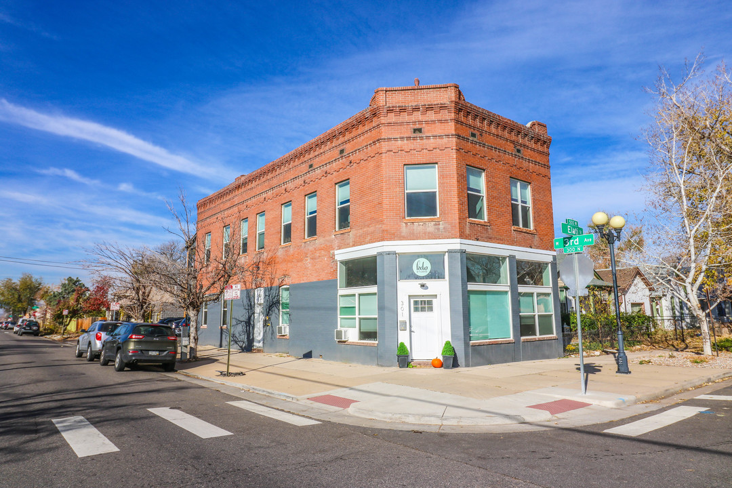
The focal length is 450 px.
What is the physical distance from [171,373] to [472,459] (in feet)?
40.7

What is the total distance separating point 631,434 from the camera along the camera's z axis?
6.70m

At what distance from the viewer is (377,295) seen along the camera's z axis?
1517 centimetres

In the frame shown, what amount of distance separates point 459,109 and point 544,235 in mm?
6453

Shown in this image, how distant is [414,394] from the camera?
386 inches

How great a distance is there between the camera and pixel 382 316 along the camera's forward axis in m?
14.9

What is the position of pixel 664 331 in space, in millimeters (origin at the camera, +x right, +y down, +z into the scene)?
(16305, 4793, 24609)

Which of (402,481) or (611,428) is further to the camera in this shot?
(611,428)

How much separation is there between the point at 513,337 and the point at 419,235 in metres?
5.07

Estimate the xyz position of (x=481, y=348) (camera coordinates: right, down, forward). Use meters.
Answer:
(3.84, 3.48, 14.99)

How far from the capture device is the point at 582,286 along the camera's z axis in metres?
9.95

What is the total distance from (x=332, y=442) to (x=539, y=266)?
14.0 meters

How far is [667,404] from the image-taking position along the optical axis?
9.14 metres

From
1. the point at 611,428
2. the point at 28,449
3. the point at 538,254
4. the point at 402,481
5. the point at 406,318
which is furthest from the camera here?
the point at 538,254

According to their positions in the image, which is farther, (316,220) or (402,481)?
(316,220)

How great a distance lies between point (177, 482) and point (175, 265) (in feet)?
46.7

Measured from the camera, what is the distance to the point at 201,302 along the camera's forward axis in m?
18.1

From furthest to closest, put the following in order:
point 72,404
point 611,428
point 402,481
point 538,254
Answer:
point 538,254, point 72,404, point 611,428, point 402,481

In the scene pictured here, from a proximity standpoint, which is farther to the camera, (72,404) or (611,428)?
(72,404)

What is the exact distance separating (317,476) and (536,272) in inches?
588

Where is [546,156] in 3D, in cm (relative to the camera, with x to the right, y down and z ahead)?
(774, -376, 1931)

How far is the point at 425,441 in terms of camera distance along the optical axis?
649cm

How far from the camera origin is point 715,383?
12.1 meters
